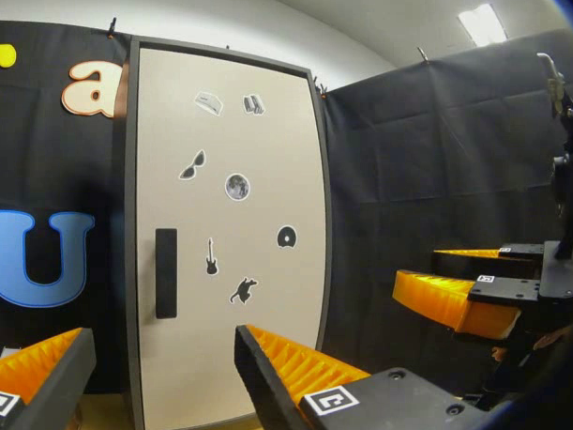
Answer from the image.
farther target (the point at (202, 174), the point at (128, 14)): The point at (128, 14)
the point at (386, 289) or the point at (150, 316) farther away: The point at (386, 289)
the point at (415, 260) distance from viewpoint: 1.23 m
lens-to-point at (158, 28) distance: 0.91 m
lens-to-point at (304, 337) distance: 0.57 m
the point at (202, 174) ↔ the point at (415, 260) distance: 1.10 m
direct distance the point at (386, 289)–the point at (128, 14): 1.71 m
